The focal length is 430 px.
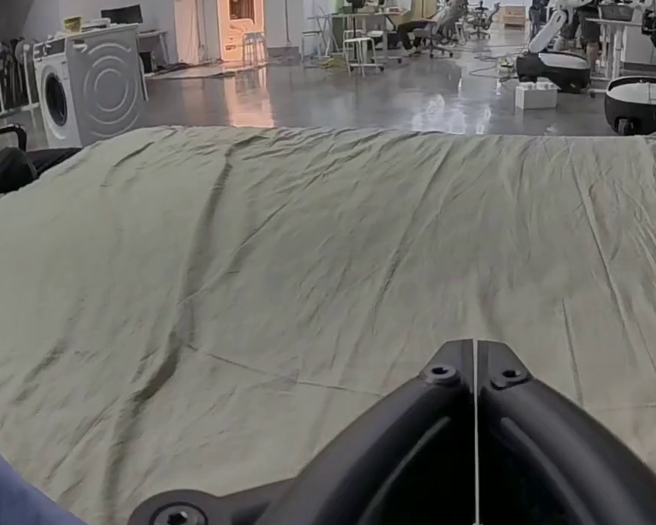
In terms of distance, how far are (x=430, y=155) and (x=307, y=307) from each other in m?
0.504

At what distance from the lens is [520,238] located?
0.527 m

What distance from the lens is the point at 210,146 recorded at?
3.498 ft

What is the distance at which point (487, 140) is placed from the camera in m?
0.887

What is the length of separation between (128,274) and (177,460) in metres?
0.319

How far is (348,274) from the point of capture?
523 mm

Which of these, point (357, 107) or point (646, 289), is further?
point (357, 107)

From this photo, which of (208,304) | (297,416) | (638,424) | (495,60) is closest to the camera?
(638,424)

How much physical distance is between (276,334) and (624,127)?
2.630 m

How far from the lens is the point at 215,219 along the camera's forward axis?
2.290 feet

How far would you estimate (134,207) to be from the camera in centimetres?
77.9

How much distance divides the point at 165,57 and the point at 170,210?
24.925 feet

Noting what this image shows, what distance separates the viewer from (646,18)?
1732mm

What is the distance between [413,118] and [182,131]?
2.331 meters

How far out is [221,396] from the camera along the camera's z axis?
38.6cm

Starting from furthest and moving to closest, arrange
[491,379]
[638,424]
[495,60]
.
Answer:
[495,60], [638,424], [491,379]

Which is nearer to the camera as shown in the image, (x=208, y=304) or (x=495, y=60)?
(x=208, y=304)

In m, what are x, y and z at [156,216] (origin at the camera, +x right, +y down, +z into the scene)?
(-0.303, -0.065, 0.733)

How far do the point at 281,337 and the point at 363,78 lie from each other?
4.911 metres

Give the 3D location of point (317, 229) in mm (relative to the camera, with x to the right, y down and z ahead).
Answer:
(-15, -47, 631)

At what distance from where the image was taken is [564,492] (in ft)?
0.189

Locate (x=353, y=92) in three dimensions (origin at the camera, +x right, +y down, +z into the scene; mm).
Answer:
(205, -1725, 4199)

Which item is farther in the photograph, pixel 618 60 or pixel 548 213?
pixel 618 60
